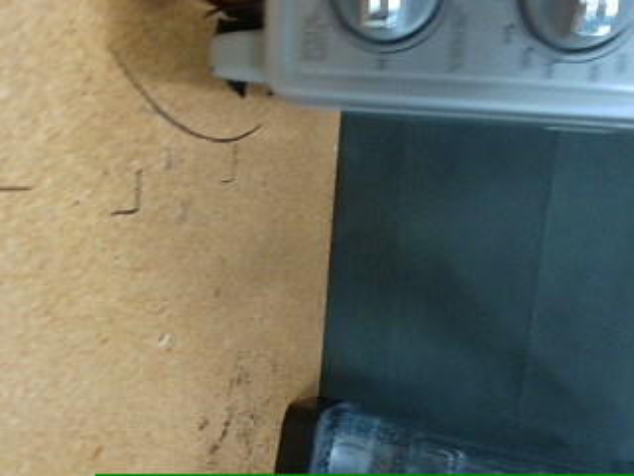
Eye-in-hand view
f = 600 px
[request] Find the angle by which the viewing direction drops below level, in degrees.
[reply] 17
